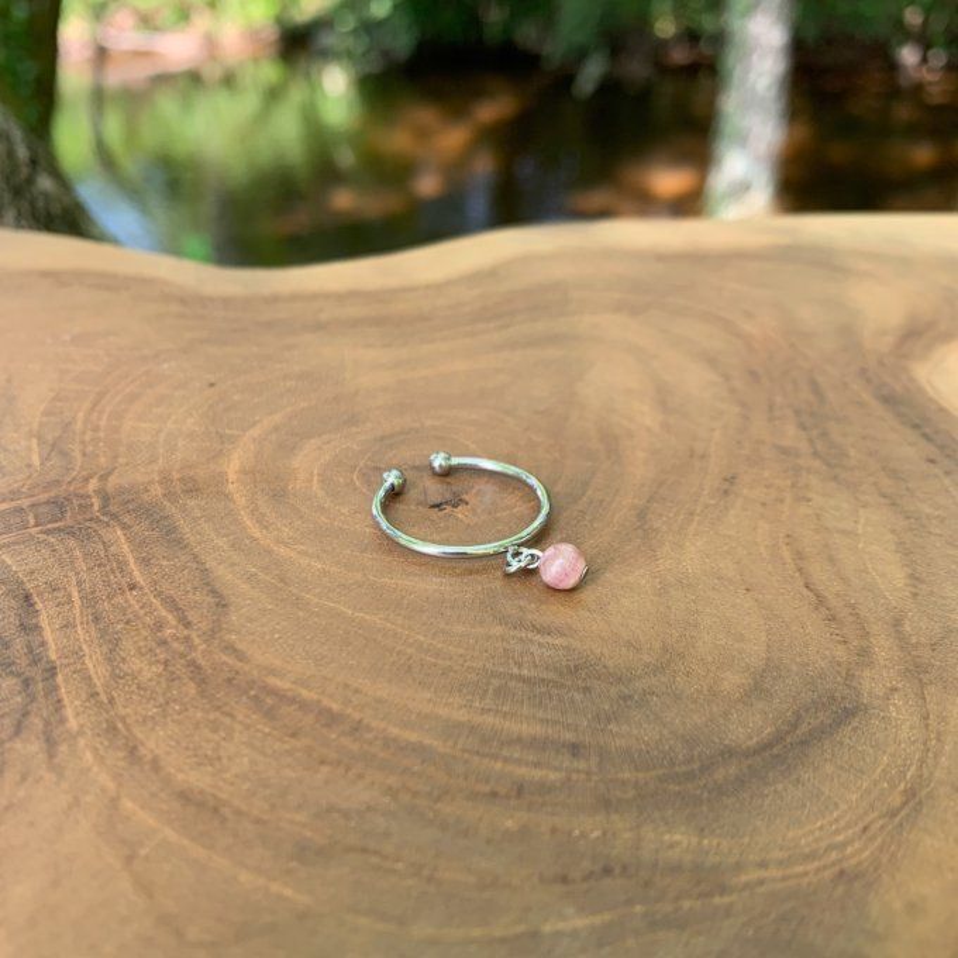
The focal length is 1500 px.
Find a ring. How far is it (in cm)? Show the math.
Location: (519, 557)
Endpoints: (381, 486), (586, 565)
Size in the image = √((586 − 381)² + (565 − 486)²) = 220 px
True size ≈ 2.4 cm
Depth = focal length × true size / size in the image = 1500 × 2.4 / 220 = 16.4 cm
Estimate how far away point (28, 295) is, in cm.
19.8
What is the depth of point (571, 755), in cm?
14.0
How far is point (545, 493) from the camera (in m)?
0.17
